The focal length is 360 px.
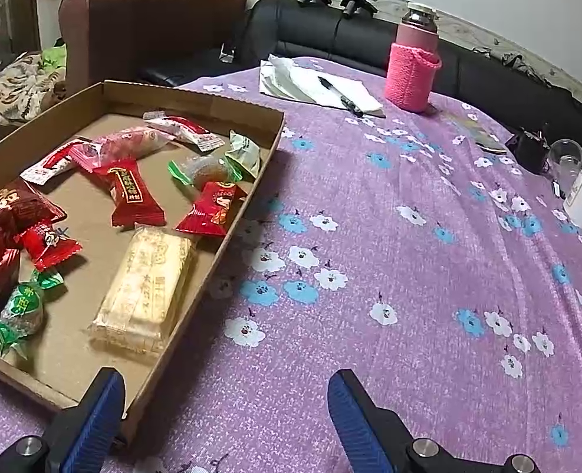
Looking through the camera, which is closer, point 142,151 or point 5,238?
point 5,238

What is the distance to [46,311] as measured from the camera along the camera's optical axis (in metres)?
0.159

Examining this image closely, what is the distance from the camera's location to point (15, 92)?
1386 millimetres

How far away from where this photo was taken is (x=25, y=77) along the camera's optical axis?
1.520 m

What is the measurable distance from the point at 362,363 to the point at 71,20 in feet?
4.614

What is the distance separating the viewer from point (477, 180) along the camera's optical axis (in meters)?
0.406

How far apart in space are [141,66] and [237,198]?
133.4 cm

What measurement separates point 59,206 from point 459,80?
149.8 cm

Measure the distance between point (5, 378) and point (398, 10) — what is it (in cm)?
185.0

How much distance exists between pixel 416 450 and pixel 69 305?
177 mm

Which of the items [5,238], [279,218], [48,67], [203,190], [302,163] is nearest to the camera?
[5,238]

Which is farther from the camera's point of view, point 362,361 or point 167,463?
point 362,361

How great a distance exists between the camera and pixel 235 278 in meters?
0.213

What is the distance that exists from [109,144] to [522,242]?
397mm

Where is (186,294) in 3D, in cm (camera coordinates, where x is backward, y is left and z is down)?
(-19.2, 5.7, 3.2)

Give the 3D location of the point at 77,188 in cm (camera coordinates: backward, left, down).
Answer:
(-23.8, 15.8, -4.0)

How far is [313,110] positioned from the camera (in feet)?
1.514

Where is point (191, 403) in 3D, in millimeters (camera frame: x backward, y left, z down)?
(-148, 44, 76)

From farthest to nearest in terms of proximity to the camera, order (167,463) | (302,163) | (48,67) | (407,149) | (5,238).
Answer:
1. (48,67)
2. (407,149)
3. (302,163)
4. (5,238)
5. (167,463)

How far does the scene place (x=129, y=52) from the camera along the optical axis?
1181mm

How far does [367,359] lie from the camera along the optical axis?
188mm

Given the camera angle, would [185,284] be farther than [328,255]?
No

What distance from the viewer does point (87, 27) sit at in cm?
96.1
